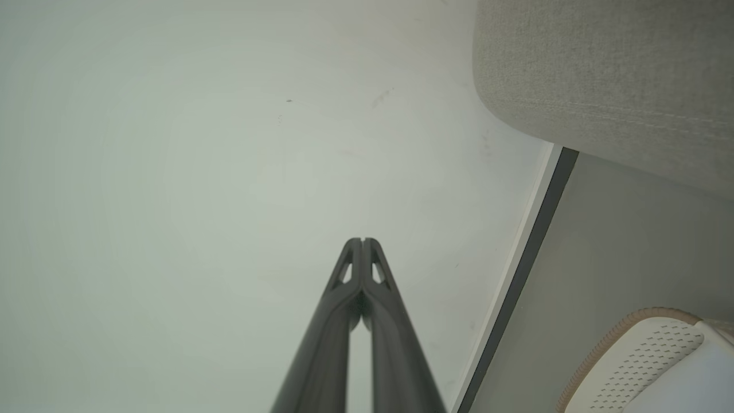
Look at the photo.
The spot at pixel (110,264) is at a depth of thirty-nine centimetres.
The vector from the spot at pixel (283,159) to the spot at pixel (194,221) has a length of fifteen centimetres.
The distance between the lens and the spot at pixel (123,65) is thirty-two centimetres.
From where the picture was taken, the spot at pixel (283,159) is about thirty-five centimetres away.
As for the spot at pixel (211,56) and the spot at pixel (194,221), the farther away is the spot at pixel (194,221).
